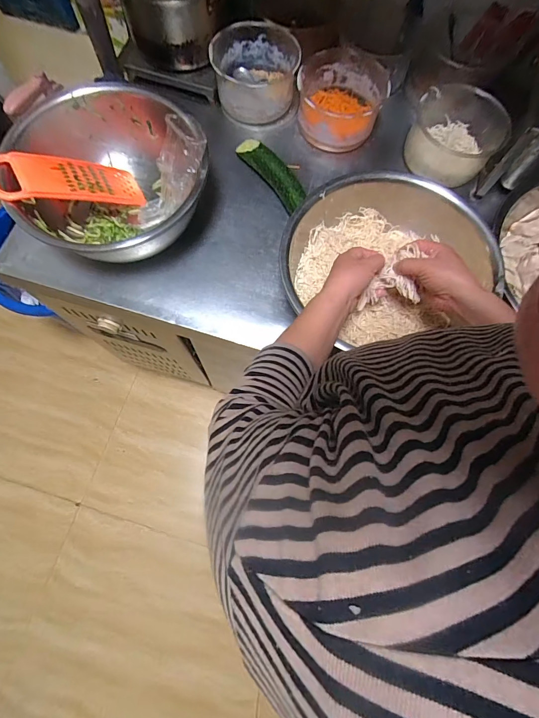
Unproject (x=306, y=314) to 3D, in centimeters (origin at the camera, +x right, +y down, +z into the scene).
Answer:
(4.9, -6.0, 46.3)

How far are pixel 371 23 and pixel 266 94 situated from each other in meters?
0.546

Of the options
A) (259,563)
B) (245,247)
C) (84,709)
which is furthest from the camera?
(84,709)

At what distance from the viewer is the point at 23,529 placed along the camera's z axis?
4.014 ft

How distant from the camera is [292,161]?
0.727 meters

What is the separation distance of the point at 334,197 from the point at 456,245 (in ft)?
0.794

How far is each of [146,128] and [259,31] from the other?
0.314 meters

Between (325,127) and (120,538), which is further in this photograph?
(120,538)

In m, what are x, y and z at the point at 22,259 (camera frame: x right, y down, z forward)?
(-0.458, -0.184, 0.648)

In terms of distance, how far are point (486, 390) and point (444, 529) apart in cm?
9.9

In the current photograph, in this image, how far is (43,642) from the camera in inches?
45.33

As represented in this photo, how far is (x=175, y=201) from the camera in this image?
61.4 centimetres

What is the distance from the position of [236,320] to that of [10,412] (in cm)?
118.8

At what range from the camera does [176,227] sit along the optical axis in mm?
567

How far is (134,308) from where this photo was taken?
633mm

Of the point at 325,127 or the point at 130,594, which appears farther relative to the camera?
the point at 130,594

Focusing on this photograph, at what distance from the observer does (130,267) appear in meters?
0.642

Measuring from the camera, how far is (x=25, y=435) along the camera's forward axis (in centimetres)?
131.2

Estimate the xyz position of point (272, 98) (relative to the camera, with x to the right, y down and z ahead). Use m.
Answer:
(0.006, -0.533, 0.714)

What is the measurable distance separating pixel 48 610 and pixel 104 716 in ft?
1.187

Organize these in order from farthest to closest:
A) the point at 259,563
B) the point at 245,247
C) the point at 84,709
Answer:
the point at 84,709 > the point at 245,247 > the point at 259,563

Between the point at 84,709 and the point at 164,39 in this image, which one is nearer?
the point at 164,39

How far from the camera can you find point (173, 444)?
1.311m
